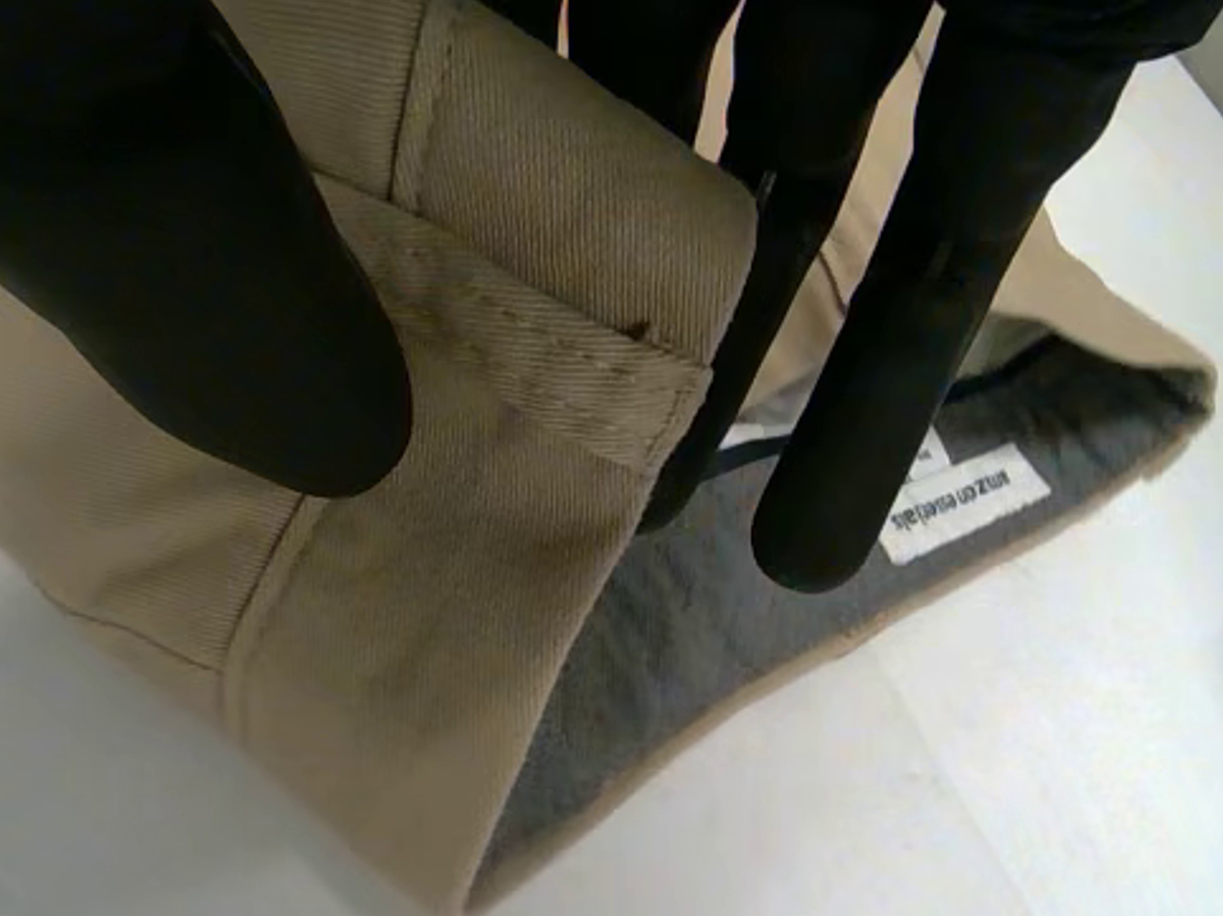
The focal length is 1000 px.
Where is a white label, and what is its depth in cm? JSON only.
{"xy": [960, 501], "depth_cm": 24.9}
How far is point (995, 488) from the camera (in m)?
0.258
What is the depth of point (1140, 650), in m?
0.265
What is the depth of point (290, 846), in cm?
13.9
